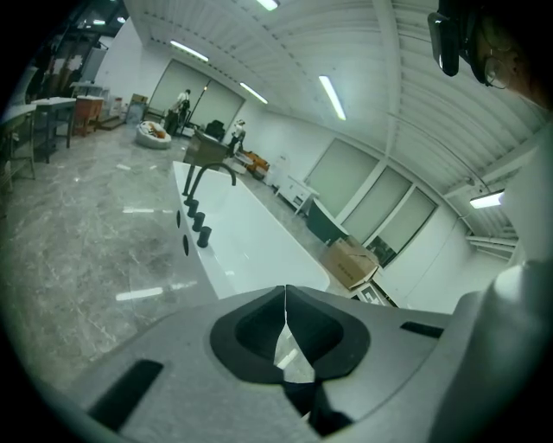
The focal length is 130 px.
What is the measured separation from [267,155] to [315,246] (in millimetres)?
3976

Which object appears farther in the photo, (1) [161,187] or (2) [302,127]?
(2) [302,127]

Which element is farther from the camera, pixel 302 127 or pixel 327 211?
pixel 302 127

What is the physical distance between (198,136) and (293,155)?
10.313 ft

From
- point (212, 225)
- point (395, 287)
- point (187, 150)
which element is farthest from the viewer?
point (395, 287)

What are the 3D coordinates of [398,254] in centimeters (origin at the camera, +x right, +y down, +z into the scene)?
(294.1, 81.1, 253.5)

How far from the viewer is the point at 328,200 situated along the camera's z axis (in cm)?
364.7

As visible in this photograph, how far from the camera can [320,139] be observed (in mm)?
3652

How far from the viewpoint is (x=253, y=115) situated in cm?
490.7

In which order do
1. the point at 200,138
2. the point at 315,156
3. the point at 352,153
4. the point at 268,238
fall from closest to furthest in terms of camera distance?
1. the point at 268,238
2. the point at 200,138
3. the point at 352,153
4. the point at 315,156

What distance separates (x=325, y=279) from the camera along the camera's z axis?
0.836 meters

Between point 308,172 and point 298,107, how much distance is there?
2.275 m

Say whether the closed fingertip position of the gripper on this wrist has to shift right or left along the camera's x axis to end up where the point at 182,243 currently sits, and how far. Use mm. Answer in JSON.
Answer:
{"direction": "left", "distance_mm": 522}

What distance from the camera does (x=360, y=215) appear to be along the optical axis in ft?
10.400

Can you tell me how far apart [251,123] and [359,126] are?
4.579 metres

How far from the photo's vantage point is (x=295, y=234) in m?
2.521

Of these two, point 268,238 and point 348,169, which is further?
point 348,169

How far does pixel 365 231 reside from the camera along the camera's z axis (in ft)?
10.120

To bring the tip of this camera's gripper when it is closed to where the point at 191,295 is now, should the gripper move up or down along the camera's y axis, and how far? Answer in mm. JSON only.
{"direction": "down", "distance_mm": 340}

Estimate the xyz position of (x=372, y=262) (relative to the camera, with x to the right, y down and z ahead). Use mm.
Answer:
(1459, 637, 1760)

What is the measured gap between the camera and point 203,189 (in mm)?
1184

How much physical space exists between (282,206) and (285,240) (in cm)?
247.9

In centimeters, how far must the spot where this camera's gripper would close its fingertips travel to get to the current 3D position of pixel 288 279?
96.5

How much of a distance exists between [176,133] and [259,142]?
3265 millimetres

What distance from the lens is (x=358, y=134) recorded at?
9.587ft

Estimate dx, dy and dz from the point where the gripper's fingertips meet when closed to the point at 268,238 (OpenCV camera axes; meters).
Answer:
(-0.110, 0.087, 1.011)

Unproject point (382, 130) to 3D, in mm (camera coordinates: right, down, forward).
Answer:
(2267, -2042, 2096)
